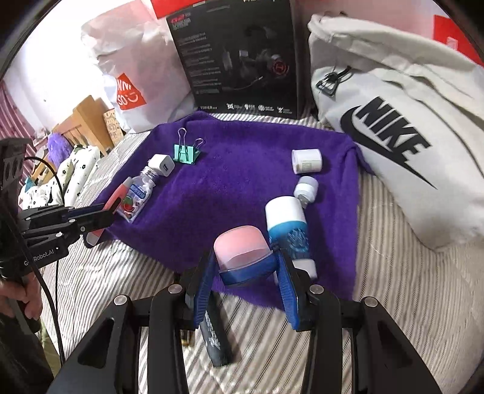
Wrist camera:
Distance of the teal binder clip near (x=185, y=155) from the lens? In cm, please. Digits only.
26.5
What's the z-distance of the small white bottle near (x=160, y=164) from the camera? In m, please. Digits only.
0.246
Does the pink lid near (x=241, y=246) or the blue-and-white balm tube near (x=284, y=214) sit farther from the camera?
blue-and-white balm tube
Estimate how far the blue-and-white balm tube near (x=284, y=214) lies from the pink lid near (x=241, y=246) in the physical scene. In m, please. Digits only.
0.062
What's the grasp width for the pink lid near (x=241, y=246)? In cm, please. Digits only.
3.3
